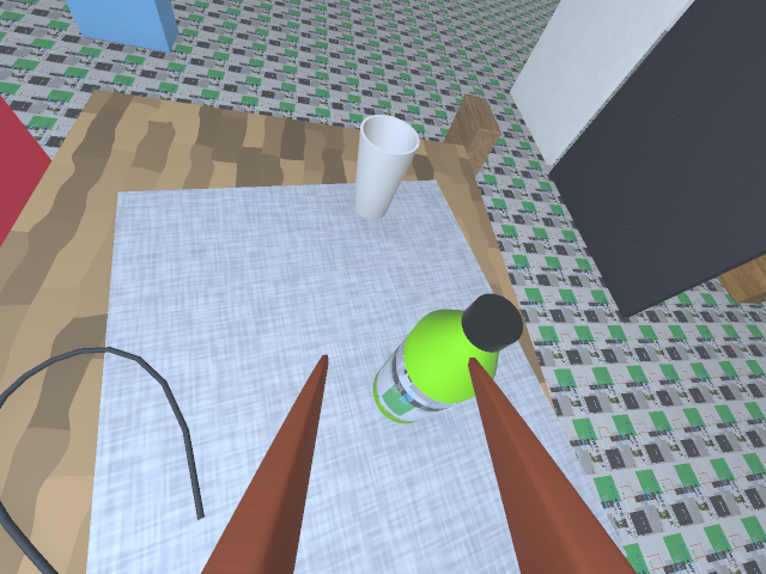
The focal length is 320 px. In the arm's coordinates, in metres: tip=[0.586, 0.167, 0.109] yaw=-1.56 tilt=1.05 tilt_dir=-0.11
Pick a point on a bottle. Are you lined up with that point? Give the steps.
Bottle: at (444, 358)
Going straight down, the gripper lands at: (344, 418)
Offset right in the picture ≈ 0.040 m
Offset up in the picture ≈ 0.018 m
Picture right, in the arm's axes = (cos(yaw), sin(yaw)) = (cos(-1.56), sin(-1.56)) = (0.011, -1.000)
Picture up, in the arm's axes = (-sin(yaw), cos(yaw)) = (1.000, 0.011)
Move = offset right × picture right + offset up × picture up = 0.040 × (0.011, -1.000) + 0.018 × (1.000, 0.011) = (0.018, -0.040) m
Target = tip + move = (0.586, 0.167) + (0.018, -0.040) = (0.604, 0.127) m
Length of the move = √(0.018² + (-0.040)²) = 0.044 m
Lined up (within 0.02 m)? 0.044 ≥ 0.02, so no
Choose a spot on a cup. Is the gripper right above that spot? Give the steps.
Cup: at (382, 164)
Going straight down, the gripper lands at: (344, 418)
Offset right in the picture ≈ 0.011 m
Offset up in the picture ≈ 0.243 m
Picture right, in the arm's axes = (cos(yaw), sin(yaw)) = (cos(-1.56), sin(-1.56)) = (0.011, -1.000)
Picture up, in the arm's axes = (-sin(yaw), cos(yaw)) = (1.000, 0.011)
Move = offset right × picture right + offset up × picture up = 0.011 × (0.011, -1.000) + 0.243 × (1.000, 0.011) = (0.243, -0.008) m
Target = tip + move = (0.586, 0.167) + (0.243, -0.008) = (0.829, 0.159) m
Length of the move = √(0.243² + (-0.008)²) = 0.243 m
Lined up (within 0.02 m)? 0.243 ≥ 0.02, so no
